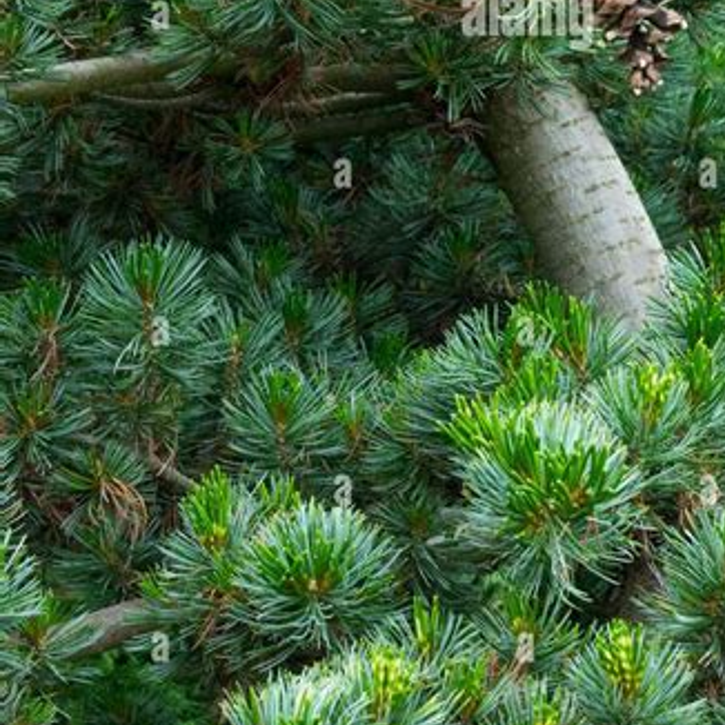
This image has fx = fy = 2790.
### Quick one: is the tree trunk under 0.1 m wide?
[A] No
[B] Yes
[B] Yes

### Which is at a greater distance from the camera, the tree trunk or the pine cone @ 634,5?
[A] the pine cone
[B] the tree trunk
[B] the tree trunk

